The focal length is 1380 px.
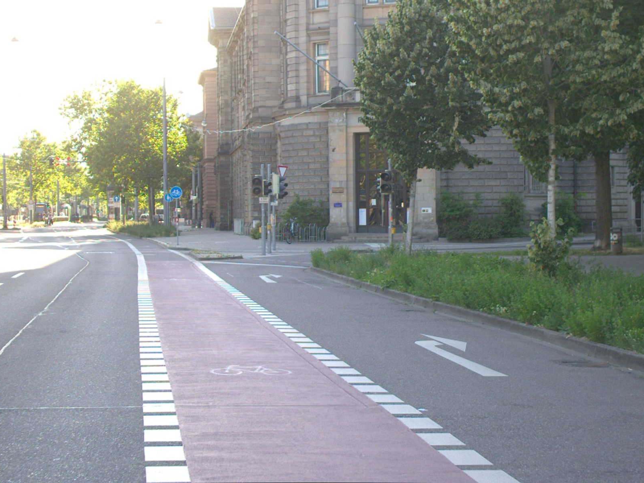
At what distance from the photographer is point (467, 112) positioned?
36864mm

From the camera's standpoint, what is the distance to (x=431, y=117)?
38.0 m

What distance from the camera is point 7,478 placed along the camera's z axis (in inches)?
312

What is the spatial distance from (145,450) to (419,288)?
18097mm

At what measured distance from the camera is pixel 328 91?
72105mm

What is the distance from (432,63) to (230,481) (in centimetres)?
3068

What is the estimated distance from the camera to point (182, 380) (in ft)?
41.1

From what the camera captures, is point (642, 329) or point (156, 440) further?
point (642, 329)

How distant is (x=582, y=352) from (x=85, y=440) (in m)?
8.42

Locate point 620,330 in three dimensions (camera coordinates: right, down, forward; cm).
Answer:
(345, 102, 1597)

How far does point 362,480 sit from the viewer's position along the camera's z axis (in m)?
7.98

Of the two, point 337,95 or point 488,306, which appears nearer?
point 488,306

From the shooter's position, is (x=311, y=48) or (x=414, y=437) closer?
(x=414, y=437)

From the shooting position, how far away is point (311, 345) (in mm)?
16077

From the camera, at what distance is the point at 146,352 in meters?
15.1

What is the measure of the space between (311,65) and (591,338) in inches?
2257

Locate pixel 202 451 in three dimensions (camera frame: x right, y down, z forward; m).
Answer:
(-0.75, 1.32, 8.71)

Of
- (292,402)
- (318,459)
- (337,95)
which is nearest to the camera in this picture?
(318,459)

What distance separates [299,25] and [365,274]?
41527 millimetres

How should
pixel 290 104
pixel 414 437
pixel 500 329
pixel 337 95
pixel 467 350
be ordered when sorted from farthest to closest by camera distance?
pixel 290 104
pixel 337 95
pixel 500 329
pixel 467 350
pixel 414 437

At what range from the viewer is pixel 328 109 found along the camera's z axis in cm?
7153

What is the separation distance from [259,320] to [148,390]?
817 centimetres

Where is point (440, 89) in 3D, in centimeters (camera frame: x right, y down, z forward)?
(321, -409, 3752)
